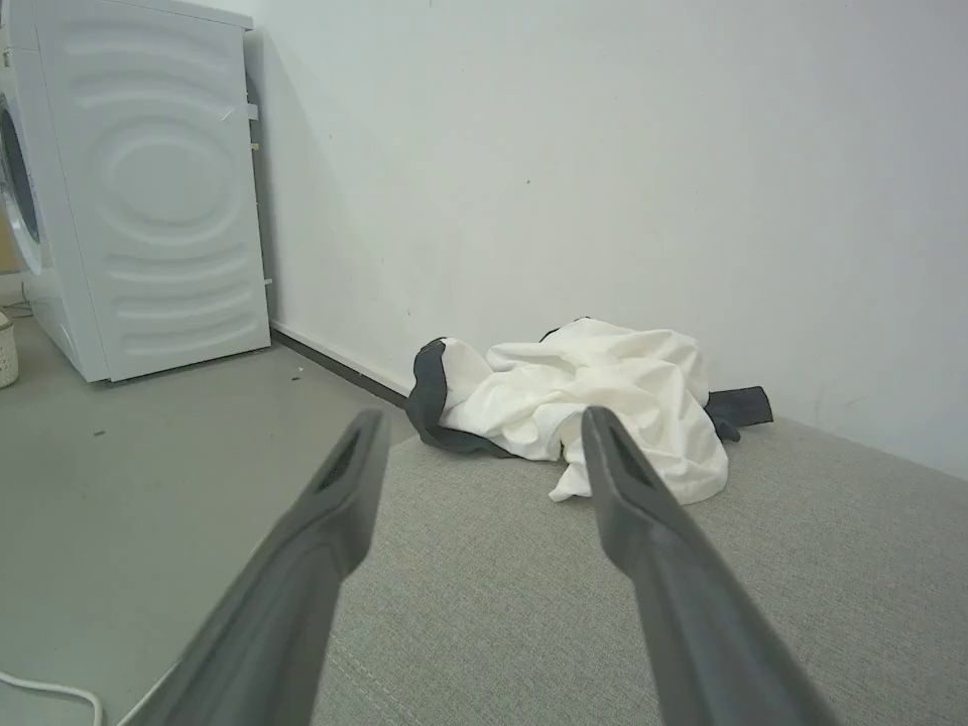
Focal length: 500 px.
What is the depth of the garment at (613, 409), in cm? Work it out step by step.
Real size ≈ 34.7 cm
Edges: (406, 406), (769, 412)
Size in pixels = √((769 − 406)² + (412 − 406)²) = 363 px
Distance = focal length × real size / size in pixels = 500 × 34.7 / 363 = 47.8 cm
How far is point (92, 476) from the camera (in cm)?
99.1
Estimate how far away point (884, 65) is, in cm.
51.7
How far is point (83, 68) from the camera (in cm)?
98.7
